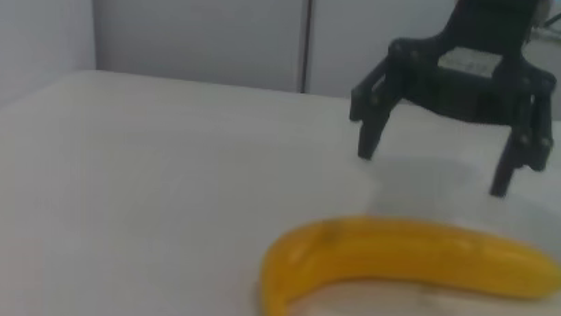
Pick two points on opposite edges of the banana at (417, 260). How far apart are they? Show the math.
Actual size ≈ 16.2 cm
Edge pixels: (258, 279), (531, 248)
Size in the image = √((531 − 258)² + (279 − 248)²) = 275 px
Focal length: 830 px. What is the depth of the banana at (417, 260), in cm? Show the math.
Depth = focal length × actual size ÷ size in the image = 830 × 16.2 ÷ 275 = 48.9 cm
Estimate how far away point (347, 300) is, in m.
0.479
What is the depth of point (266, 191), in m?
0.622
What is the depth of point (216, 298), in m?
0.478
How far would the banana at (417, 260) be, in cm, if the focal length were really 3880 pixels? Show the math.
Depth = focal length × actual size ÷ size in the image = 3880 × 16.2 ÷ 275 = 228.6 cm
